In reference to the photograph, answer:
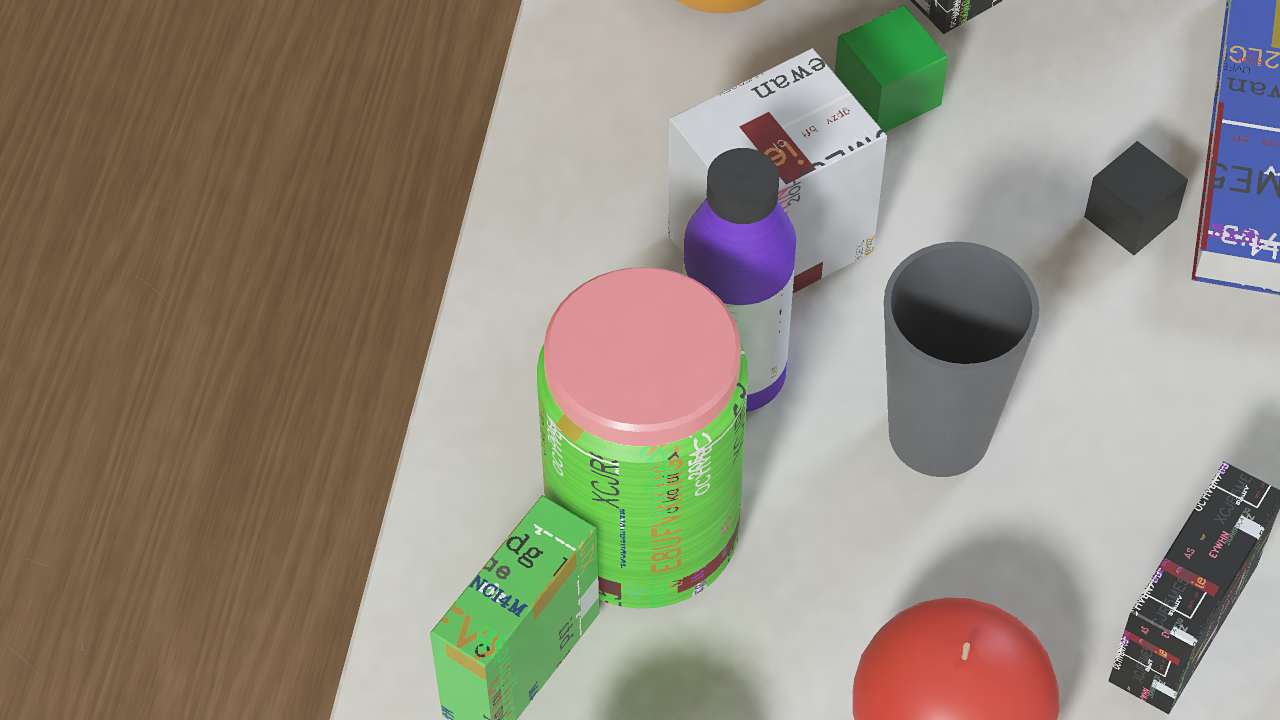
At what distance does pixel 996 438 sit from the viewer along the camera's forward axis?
1221 millimetres

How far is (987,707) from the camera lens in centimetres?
106.8

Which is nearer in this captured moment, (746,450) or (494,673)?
(494,673)

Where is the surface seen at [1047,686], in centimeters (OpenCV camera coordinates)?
(16.4, 13.1, 108.5)

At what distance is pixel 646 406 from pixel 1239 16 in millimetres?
438

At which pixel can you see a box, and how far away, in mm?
[806, 154], 1196 mm

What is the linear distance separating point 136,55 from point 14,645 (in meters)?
0.561

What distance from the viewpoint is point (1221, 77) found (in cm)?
132.5

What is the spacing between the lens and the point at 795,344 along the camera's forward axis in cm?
125.0

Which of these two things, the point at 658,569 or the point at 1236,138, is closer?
the point at 658,569

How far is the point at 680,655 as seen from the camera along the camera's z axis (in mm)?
1162

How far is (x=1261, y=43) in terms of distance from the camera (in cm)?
131.4

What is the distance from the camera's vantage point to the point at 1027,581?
1181mm

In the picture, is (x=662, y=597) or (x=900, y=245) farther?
(x=900, y=245)

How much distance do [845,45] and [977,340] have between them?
18.4 centimetres

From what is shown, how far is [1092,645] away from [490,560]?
10.53 inches

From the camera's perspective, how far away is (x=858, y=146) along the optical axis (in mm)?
1198

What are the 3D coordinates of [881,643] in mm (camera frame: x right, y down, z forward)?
(98, 115, 1094)
